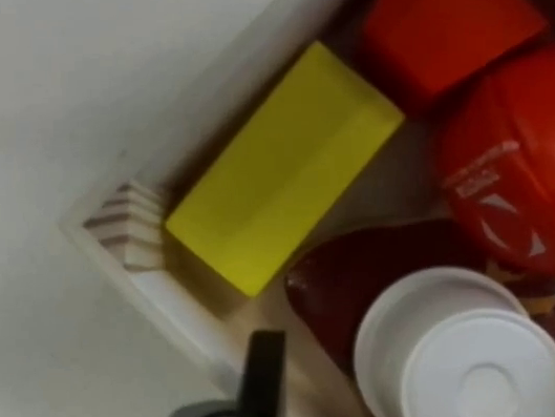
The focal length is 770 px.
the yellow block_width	1 in.
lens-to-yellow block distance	8 in.
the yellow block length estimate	2 in.
